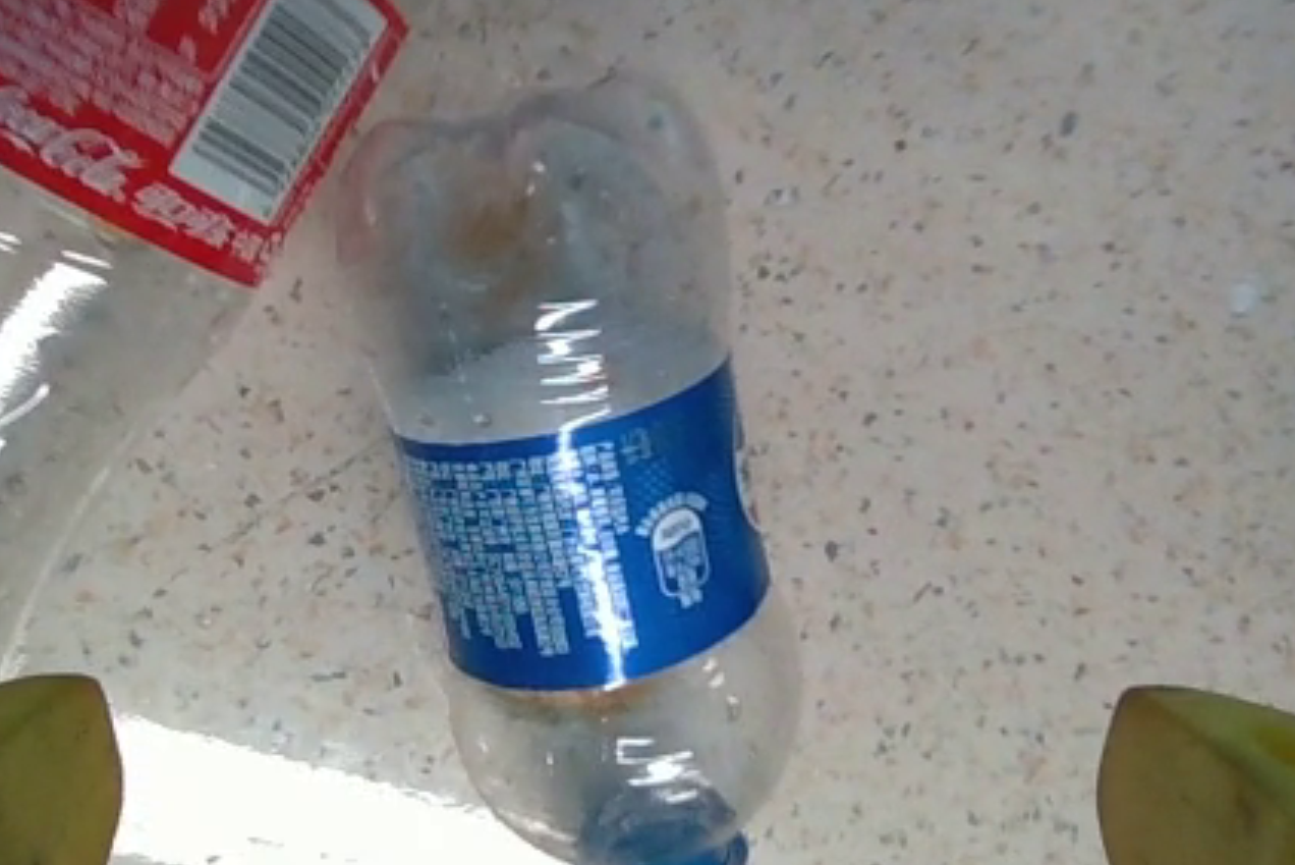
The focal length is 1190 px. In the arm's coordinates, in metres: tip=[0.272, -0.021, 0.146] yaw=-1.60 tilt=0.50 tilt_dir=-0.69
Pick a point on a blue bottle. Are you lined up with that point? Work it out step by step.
Blue bottle: pixel (584, 542)
Going straight down, the gripper lands at: (410, 482)
Error right in the image ≈ 0.024 m
Error up in the image ≈ -0.007 m
Image right, in the arm's axes = (cos(yaw), sin(yaw)) = (cos(-1.60), sin(-1.60)) = (-0.029, -1.000)
Image up, in the arm's axes = (-sin(yaw), cos(yaw)) = (1.000, -0.029)
Move = error right × image right + error up × image up = 0.024 × (-0.029, -1.000) + (-0.007) × (1.000, -0.029) = (-0.008, -0.024) m
New position = tip + move = (0.272, -0.021) + (-0.008, -0.024) = (0.264, -0.045) m
Length of the move = √((-0.008)² + (-0.024)²) = 0.025 m
Lined up (within 0.02 m)? 0.025 ≥ 0.02, so no
